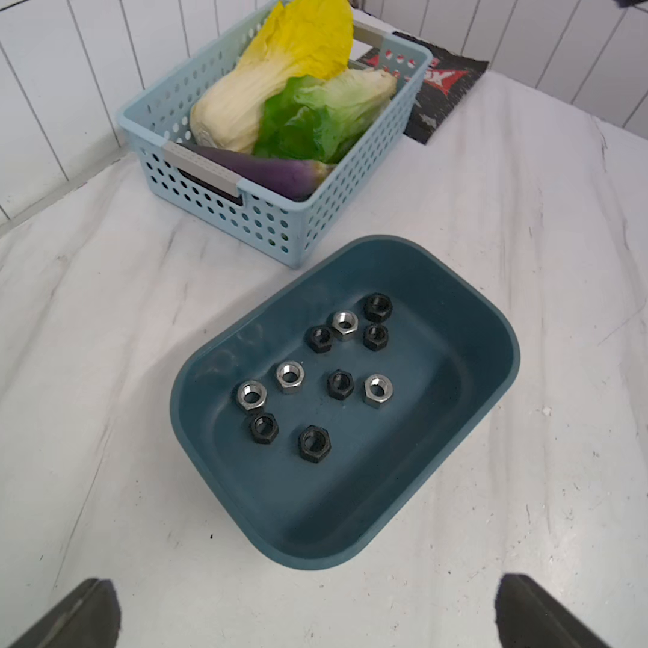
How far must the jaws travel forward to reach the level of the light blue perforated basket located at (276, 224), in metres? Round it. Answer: Something like 0.30 m.
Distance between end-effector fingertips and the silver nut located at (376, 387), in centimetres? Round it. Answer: I estimate 26 cm.
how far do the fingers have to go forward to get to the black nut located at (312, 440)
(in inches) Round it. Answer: About 8 in.
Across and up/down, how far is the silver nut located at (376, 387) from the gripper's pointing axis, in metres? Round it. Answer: The alignment correction needed for the silver nut located at (376, 387) in the gripper frame is 0.08 m to the right and 0.09 m down.
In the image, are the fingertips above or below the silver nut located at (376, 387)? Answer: In the image, the fingertips are below the silver nut located at (376, 387).
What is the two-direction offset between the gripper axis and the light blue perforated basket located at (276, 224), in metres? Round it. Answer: Go 0.01 m to the left and 0.03 m up.
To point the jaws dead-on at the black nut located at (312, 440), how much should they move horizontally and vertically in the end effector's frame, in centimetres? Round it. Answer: To line the gripper up with the black nut located at (312, 440) in its own frame, it should move 2 cm to the right and 11 cm down.
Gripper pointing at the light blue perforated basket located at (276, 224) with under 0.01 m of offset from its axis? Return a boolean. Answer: False
